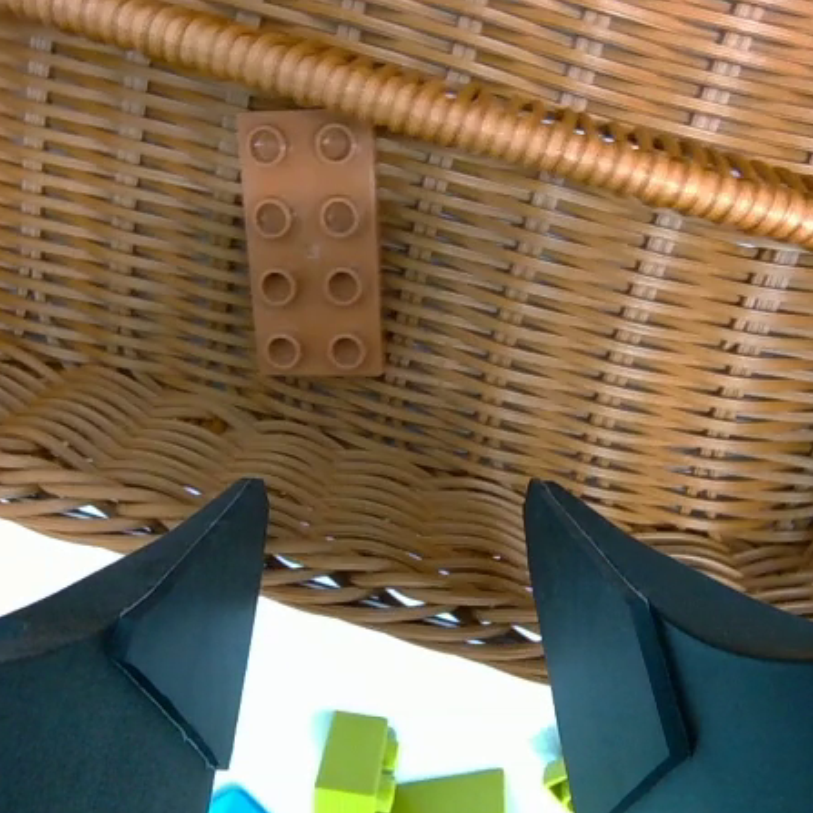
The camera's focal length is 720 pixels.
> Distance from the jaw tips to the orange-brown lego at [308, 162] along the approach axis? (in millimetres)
approximately 70 millimetres
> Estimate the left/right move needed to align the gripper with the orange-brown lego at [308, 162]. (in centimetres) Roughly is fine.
left 2 centimetres
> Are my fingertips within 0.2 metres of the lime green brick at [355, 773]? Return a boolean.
true
